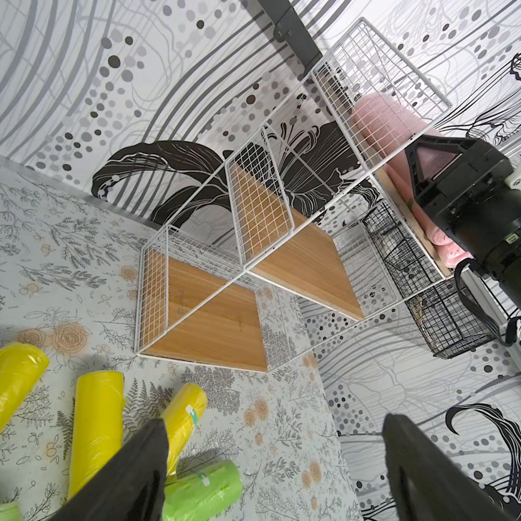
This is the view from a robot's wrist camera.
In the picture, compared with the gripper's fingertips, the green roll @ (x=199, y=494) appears lower.
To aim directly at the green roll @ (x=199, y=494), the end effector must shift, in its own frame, down.
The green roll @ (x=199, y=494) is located 37.0 centimetres from the end effector's fingertips.
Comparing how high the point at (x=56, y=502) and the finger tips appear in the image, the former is lower.
